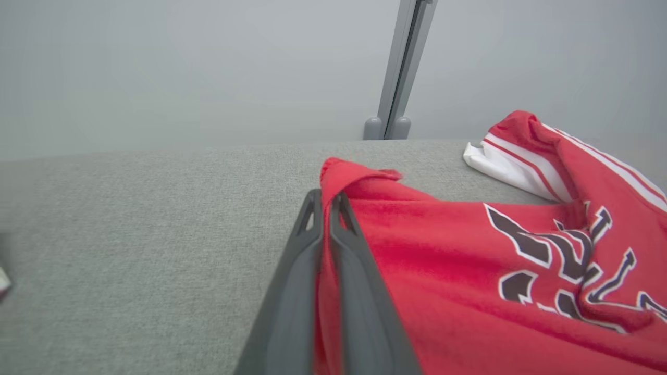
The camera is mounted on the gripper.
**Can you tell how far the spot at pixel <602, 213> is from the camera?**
The spot at pixel <602, 213> lies at roughly 6.7in from the camera.

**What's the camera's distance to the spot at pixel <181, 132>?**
Seen from the camera, the spot at pixel <181, 132> lies at a depth of 22.2in.

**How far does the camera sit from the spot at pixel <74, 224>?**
Along the camera's viewing axis, the spot at pixel <74, 224> is 7.5in out.

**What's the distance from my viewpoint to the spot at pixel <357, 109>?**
The depth at the spot at pixel <357, 109> is 22.6in.

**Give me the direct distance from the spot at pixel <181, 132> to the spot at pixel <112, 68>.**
The 3D distance between the spot at pixel <181, 132> and the spot at pixel <112, 68> comes to 6.4in.

